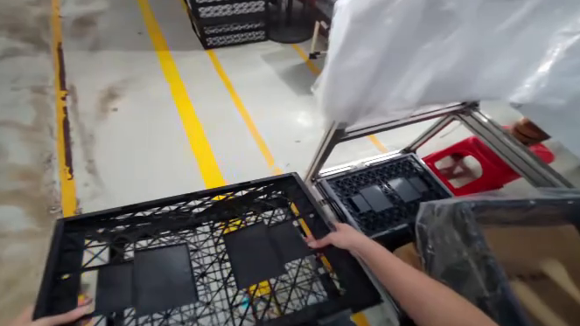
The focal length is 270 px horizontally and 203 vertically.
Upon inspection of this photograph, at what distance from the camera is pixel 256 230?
2.043 feet

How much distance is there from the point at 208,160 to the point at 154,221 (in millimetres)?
918

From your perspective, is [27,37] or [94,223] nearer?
[94,223]

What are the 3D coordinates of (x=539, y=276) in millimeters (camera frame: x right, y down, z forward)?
(699, 422, 786)

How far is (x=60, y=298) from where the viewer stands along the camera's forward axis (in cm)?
45.0

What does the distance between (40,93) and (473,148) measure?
8.143 ft

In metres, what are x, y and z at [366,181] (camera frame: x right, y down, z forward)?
(0.358, 0.112, 1.287)

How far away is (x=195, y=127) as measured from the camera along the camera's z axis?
64.79 inches

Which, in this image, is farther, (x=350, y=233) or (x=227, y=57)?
(x=227, y=57)

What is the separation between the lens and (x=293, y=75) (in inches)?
78.78

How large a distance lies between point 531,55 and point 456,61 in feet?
0.917

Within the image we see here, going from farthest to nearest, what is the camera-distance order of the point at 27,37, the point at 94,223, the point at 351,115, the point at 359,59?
the point at 27,37 → the point at 351,115 → the point at 94,223 → the point at 359,59

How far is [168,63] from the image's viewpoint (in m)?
1.865

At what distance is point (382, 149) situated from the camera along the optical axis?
65.65 inches

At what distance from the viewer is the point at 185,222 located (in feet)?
2.157

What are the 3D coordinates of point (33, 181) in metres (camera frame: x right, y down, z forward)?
(-1.361, 0.130, 1.420)

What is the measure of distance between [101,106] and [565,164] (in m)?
2.610

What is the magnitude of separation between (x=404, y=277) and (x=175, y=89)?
1860mm

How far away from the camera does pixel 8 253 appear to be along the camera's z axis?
3.963 ft

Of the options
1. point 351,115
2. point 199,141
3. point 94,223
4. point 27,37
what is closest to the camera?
point 94,223

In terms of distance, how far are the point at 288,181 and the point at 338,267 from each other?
27.1 centimetres

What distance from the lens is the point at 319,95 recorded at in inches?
25.22

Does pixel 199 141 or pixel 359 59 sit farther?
pixel 199 141
